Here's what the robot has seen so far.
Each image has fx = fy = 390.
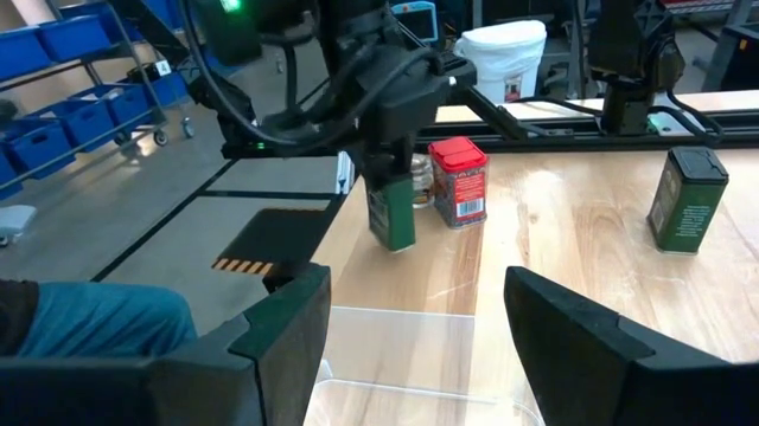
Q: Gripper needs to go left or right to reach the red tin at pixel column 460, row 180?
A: right
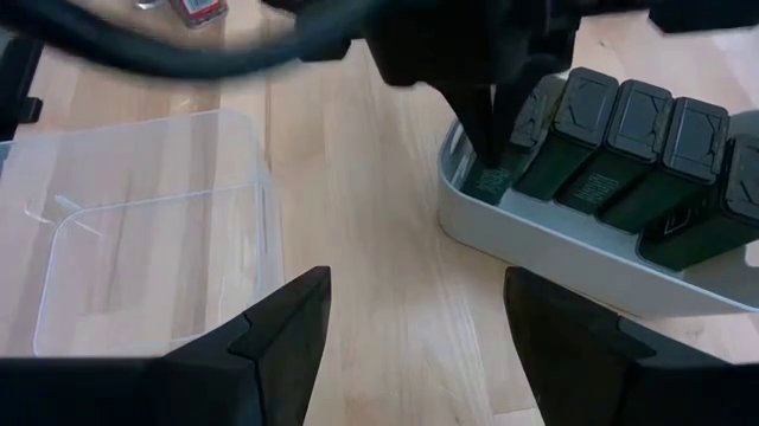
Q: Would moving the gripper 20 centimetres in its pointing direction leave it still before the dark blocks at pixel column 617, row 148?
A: no
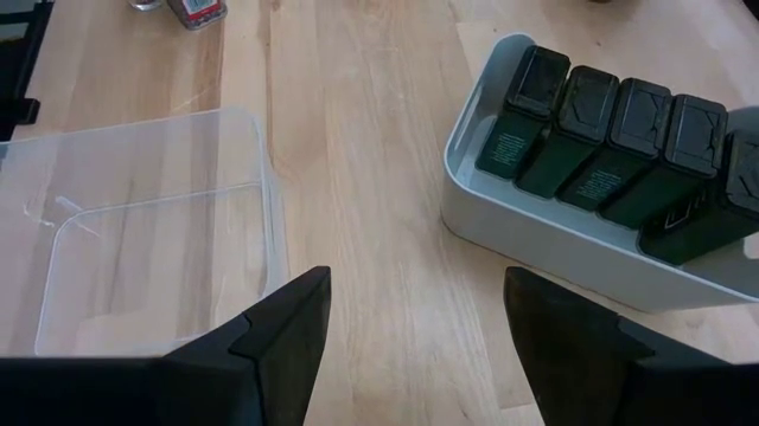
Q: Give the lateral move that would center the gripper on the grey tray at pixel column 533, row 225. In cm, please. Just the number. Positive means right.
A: 7.7
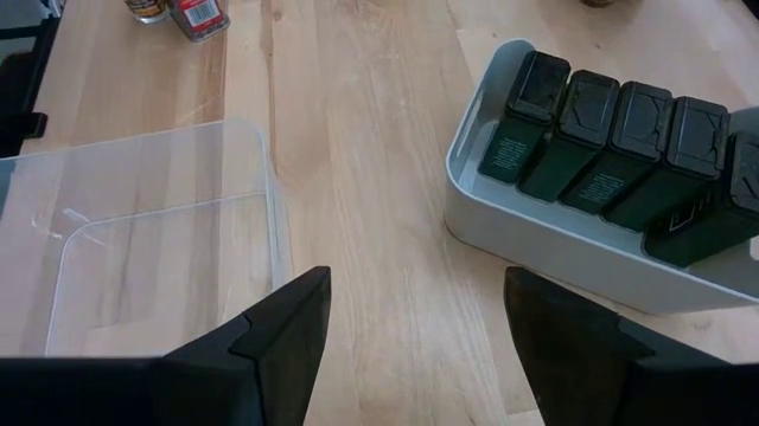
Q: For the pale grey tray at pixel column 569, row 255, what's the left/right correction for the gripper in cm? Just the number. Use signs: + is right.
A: 10.4
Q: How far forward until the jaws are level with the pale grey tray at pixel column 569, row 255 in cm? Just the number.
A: 11.4
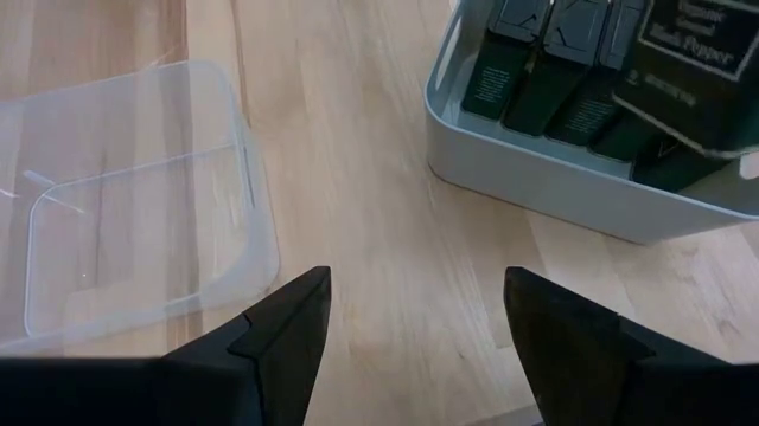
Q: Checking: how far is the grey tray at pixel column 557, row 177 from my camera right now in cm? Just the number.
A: 21.6
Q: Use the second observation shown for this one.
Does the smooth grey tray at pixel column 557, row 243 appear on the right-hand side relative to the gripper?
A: yes
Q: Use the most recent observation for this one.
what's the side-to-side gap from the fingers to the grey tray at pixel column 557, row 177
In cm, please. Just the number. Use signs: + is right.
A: 8.9
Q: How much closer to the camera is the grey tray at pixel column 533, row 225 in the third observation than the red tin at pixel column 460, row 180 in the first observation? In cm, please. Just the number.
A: 17.4
